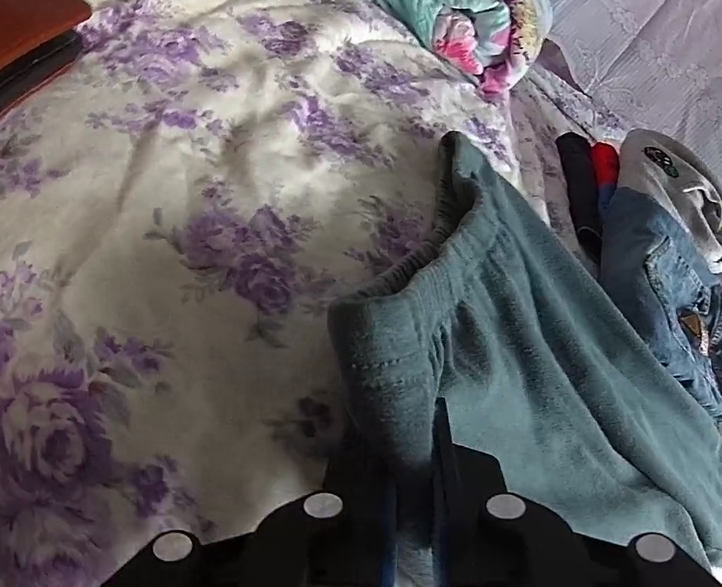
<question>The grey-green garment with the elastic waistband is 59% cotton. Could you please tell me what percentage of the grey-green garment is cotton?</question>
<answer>59%</answer>
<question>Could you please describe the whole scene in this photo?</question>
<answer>A black gripper with pale round dots is at the waistband of a grey-green garment lying on a cream floral sheet with purple roses. To the right are other folded or rolled clothes, including blue denim and a grey item, and a colorful rolled fabric sits near the top. A brown and black object is partly visible in the top left corner.</answer>
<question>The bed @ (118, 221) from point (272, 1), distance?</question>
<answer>21.5 centimetres.</answer>
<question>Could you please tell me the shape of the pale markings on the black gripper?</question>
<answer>Round or oval dots</answer>
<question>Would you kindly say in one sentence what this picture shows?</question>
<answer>The picture shows a robotic or hand-held gripper at the elastic waistband of a grey-green garment on a flowered sheet, with other clothes nearby.</answer>
